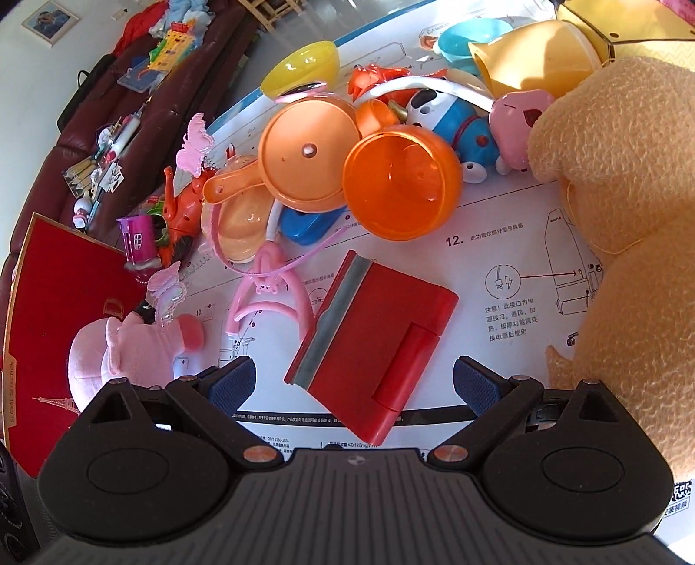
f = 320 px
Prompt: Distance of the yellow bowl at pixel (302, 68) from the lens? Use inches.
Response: 12.8

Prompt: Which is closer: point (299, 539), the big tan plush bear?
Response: point (299, 539)

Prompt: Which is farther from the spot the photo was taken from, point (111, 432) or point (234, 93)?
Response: point (234, 93)

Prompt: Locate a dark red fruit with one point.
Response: No dark red fruit in this image

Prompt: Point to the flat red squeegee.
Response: (374, 335)

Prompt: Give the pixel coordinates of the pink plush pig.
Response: (126, 348)

